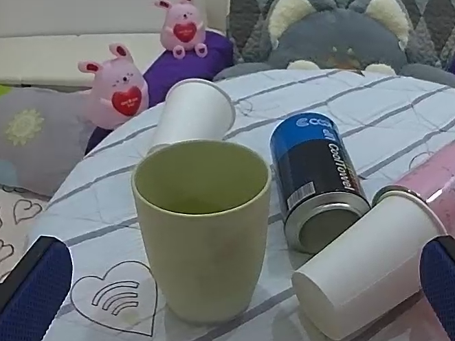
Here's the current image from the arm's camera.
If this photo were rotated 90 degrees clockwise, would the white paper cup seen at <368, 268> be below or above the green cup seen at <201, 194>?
Below.
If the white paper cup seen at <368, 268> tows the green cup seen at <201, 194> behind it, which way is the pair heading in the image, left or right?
Right.
